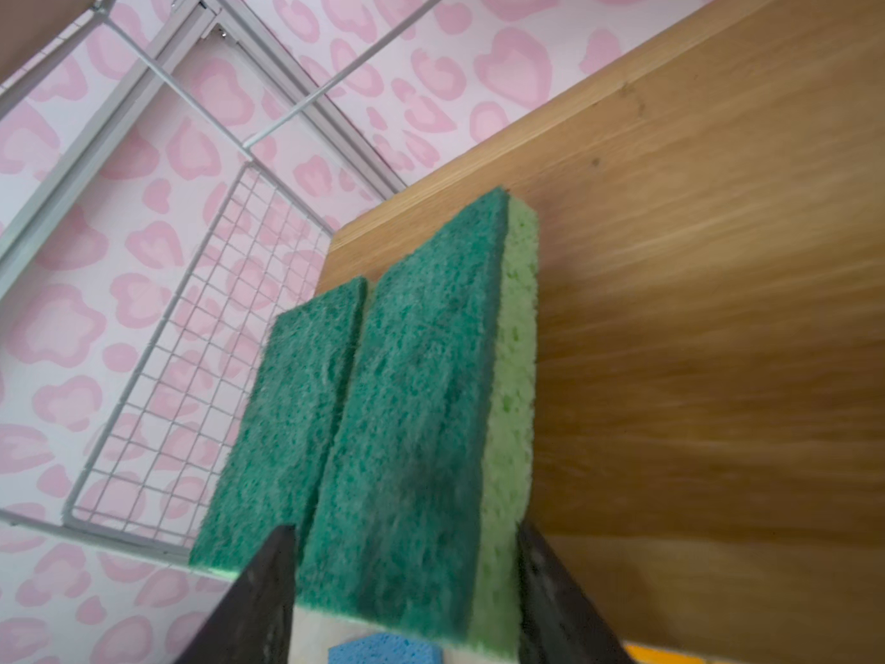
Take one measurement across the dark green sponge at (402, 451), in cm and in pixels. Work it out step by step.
Physical size ≈ 10.7 cm
Edges: (380, 624), (431, 239)
Size in pixels = √((431 − 380)² + (624 − 239)²) = 388 px
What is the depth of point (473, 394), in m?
0.097
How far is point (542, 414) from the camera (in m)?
0.123
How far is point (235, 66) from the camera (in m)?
0.525
